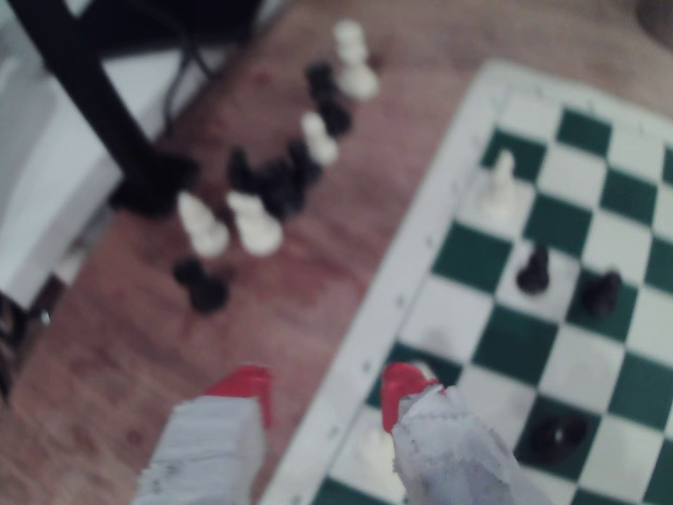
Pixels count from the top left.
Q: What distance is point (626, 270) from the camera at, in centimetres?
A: 26.7 centimetres
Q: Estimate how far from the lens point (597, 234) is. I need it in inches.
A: 11.0 inches
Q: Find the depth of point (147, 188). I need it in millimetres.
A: 306 millimetres
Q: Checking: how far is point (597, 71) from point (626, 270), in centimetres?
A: 14.7 centimetres
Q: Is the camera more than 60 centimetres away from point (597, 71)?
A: no
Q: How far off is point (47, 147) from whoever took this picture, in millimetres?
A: 368 millimetres
